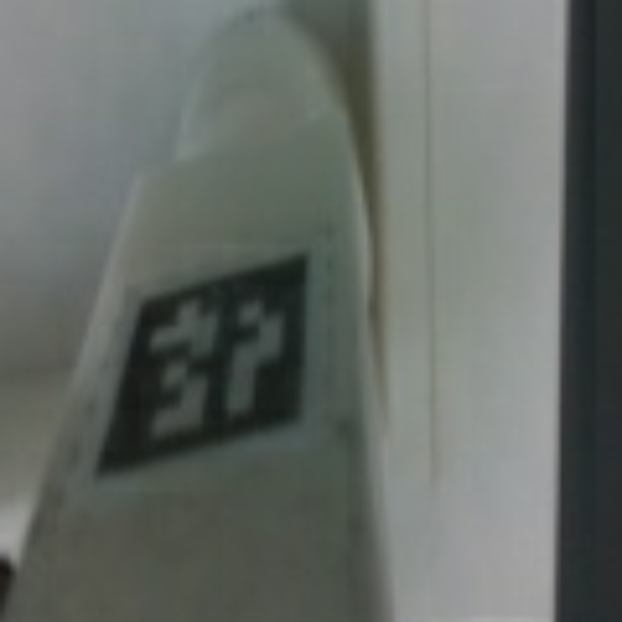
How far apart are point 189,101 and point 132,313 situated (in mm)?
46

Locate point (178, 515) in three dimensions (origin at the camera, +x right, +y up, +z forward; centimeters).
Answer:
(-1.2, -1.0, 7.4)

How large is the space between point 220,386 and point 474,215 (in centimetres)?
5.4

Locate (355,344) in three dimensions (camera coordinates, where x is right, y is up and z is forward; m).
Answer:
(0.005, -0.002, 0.084)

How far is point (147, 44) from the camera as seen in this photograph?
141 mm

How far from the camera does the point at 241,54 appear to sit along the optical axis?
0.429 feet

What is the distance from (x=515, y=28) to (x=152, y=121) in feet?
0.21

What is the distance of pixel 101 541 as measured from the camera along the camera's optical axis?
0.07 metres

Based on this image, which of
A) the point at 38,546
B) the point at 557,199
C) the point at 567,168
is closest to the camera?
the point at 38,546

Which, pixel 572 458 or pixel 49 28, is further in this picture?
pixel 572 458

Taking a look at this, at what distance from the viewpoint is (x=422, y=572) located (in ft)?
0.46

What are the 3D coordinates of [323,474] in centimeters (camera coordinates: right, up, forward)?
(0.1, -0.8, 7.4)

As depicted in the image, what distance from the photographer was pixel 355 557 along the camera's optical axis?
0.07m

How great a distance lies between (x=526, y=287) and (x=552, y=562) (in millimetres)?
30

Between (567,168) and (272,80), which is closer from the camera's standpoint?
(272,80)

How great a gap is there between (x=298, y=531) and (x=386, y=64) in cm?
5.8

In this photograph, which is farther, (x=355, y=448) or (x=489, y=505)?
(x=489, y=505)

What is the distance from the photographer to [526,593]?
0.14 m

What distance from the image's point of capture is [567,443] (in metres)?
0.17

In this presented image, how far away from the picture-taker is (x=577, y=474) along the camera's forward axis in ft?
0.56

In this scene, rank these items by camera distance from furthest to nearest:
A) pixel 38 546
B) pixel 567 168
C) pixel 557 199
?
pixel 567 168 → pixel 557 199 → pixel 38 546

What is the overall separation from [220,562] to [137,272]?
3.6 cm

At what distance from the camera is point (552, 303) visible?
0.13 meters
